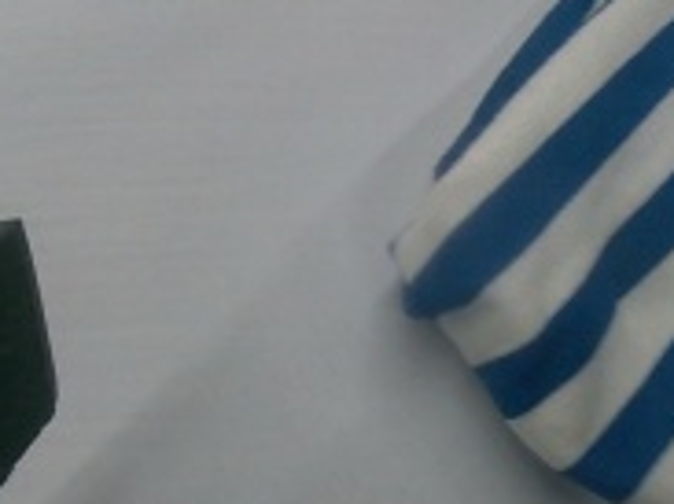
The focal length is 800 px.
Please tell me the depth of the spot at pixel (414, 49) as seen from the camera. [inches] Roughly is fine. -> About 6 in from the camera.
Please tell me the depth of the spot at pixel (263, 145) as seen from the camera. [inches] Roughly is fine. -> About 6 in from the camera.
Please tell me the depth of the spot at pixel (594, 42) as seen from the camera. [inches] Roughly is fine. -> About 6 in from the camera.
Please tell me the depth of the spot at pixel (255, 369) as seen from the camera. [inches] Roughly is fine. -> About 5 in from the camera.
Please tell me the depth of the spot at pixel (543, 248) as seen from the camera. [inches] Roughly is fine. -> About 5 in from the camera.
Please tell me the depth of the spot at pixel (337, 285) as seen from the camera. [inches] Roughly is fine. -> About 6 in from the camera.
